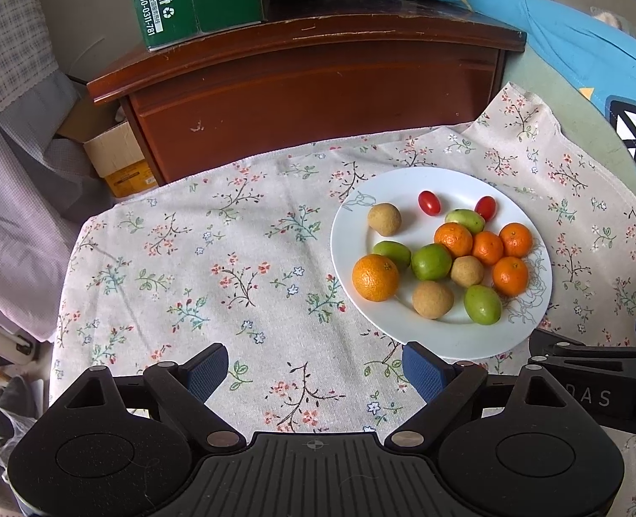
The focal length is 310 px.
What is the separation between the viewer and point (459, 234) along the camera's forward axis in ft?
0.77

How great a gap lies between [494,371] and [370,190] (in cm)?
19.6

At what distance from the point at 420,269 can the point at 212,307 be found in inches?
6.64

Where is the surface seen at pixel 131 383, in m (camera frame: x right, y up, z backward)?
(-0.059, -0.039, -0.081)

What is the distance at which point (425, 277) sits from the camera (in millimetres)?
229

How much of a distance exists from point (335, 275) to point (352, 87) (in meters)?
0.21

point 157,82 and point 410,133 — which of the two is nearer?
point 157,82

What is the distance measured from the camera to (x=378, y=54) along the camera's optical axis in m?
0.28

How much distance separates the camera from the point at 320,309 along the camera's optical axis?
24.0 cm

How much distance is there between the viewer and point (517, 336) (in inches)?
7.81

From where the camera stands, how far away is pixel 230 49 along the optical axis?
0.756 ft

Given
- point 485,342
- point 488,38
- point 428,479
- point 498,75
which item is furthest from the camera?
point 498,75

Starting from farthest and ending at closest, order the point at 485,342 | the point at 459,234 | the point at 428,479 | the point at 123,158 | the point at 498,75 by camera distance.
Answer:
1. the point at 123,158
2. the point at 498,75
3. the point at 459,234
4. the point at 485,342
5. the point at 428,479

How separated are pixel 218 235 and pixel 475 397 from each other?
0.879 ft

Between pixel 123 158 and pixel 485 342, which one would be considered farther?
pixel 123 158

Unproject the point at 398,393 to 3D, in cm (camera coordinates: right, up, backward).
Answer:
(5.6, -9.3, -19.7)

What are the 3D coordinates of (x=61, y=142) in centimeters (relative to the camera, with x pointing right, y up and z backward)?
(-40.2, 18.9, -34.7)

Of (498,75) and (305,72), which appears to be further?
(498,75)

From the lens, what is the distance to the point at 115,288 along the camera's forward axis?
26.6 cm

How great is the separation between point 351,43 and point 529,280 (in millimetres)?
278

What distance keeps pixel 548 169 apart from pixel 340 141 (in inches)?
10.02

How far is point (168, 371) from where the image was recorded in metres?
0.09

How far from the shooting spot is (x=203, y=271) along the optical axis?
0.27 meters
